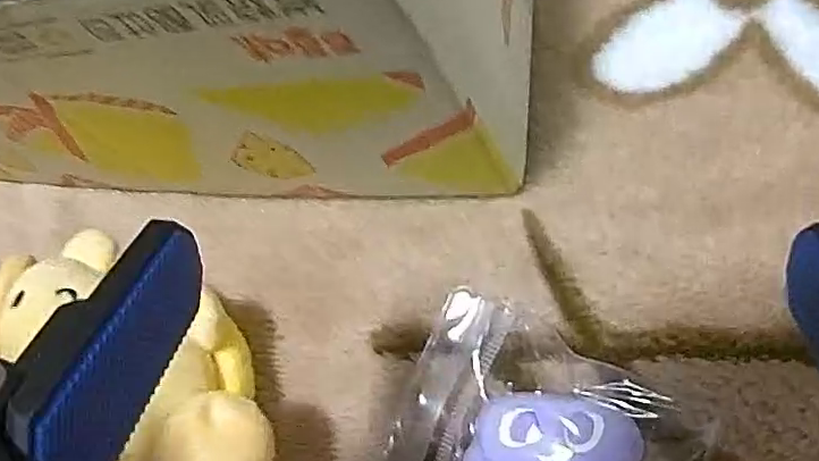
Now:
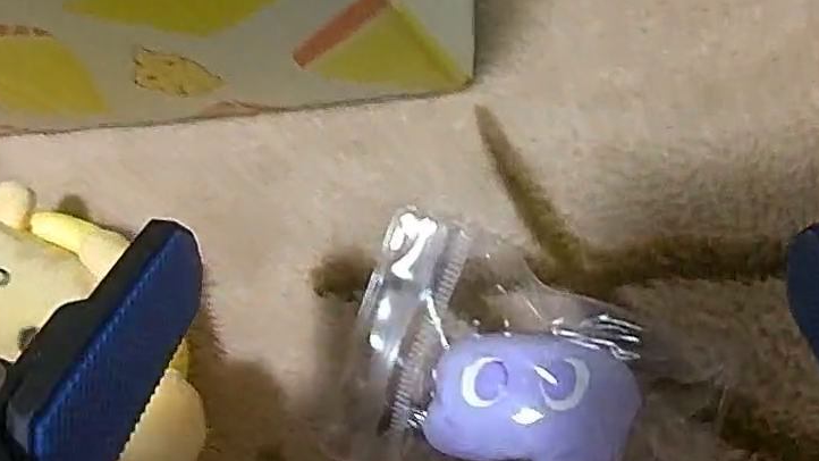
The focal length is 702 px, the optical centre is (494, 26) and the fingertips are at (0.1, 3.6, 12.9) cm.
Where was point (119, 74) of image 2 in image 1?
[222, 152]
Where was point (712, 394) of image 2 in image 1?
[700, 449]
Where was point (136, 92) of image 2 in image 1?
[230, 168]
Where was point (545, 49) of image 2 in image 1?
[583, 167]
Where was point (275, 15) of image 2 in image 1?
[380, 126]
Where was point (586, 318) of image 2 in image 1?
[603, 383]
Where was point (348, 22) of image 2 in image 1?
[435, 136]
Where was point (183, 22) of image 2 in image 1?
[297, 120]
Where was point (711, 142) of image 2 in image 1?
[713, 250]
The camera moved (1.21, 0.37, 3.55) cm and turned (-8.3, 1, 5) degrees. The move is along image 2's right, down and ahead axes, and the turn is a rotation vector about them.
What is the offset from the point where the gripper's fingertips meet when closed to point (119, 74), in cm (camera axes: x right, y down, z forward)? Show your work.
Same point in image 1: (222, 152)
Lens distortion: too large to triangulate
Depth by eye ≈ 14.7 cm
Right of the camera ≈ -8.8 cm
Down from the camera ≈ 1.1 cm
Offset = (right, down, depth) − fingertips = (-8.8, 1.1, 14.7) − (0.1, 3.6, 12.9) = (-8.9, -2.5, 1.8) cm
Would the fingertips close on that exact spot? no
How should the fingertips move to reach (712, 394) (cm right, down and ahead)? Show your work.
Same point in image 1: (700, 449)
Lens distortion: too large to triangulate
Depth by eye ≈ 11.5 cm
Right of the camera ≈ 4.1 cm
Down from the camera ≈ 7.0 cm
Offset = (right, down, depth) − fingertips = (4.1, 7.0, 11.5) − (0.1, 3.6, 12.9) = (4.0, 3.4, -1.4) cm
Would the fingertips close on that exact spot? no
